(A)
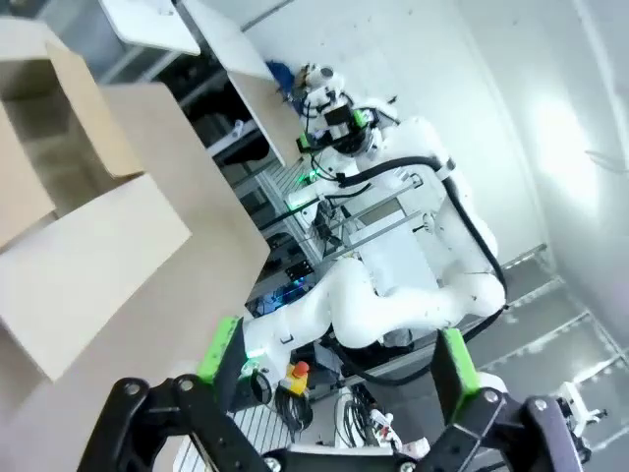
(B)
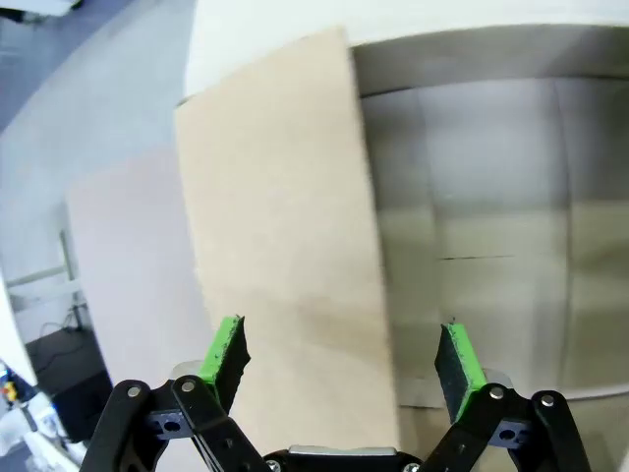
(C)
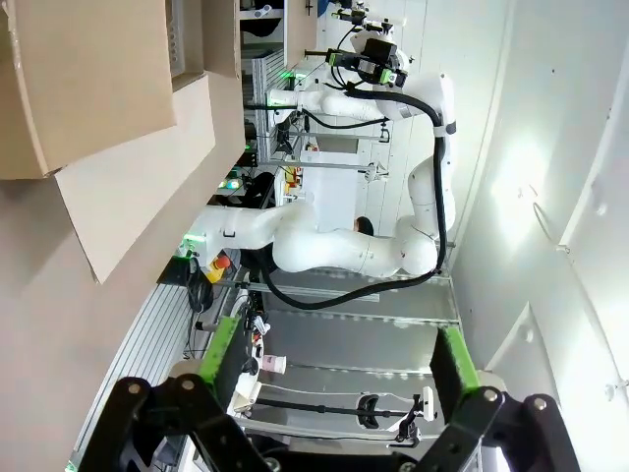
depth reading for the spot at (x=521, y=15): 2.18 meters
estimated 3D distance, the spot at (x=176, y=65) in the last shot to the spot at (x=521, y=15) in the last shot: 3.03 meters
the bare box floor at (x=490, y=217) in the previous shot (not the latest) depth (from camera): 0.22 meters
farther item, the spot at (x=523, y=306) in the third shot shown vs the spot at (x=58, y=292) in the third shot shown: the spot at (x=523, y=306) in the third shot shown
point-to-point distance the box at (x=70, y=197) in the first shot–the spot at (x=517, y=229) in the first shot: 3.47 meters
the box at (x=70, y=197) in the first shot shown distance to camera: 0.46 meters
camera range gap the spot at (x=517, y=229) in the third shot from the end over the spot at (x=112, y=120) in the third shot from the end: 2.56 meters
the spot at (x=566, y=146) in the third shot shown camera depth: 1.80 meters
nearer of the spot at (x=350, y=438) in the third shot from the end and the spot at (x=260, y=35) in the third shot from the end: the spot at (x=350, y=438) in the third shot from the end
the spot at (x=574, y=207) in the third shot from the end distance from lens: 2.22 meters
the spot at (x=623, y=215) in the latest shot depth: 1.31 meters
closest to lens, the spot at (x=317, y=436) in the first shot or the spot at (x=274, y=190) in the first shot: the spot at (x=317, y=436) in the first shot
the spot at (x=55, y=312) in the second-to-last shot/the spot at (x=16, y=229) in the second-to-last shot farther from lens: the spot at (x=16, y=229) in the second-to-last shot
